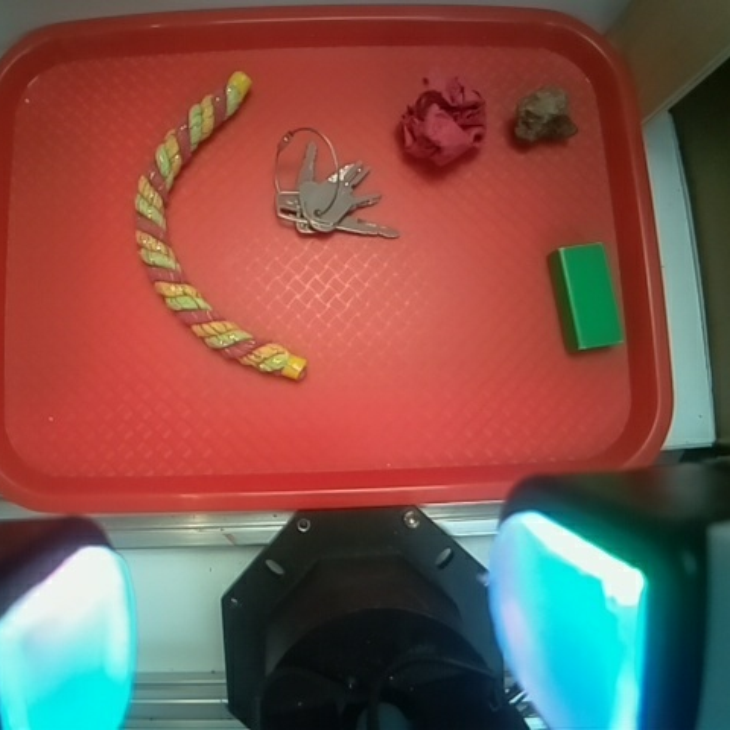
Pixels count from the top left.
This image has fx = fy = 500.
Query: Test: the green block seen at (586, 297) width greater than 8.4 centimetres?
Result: No
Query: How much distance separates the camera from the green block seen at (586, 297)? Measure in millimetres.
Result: ~288 millimetres
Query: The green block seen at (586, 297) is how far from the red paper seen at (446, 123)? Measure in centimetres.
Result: ~12.8 centimetres
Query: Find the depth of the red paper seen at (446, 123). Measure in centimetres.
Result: ~27.2 centimetres
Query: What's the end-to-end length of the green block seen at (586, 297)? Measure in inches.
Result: ~2.4 inches
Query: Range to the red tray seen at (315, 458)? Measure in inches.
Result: ~11.5 inches
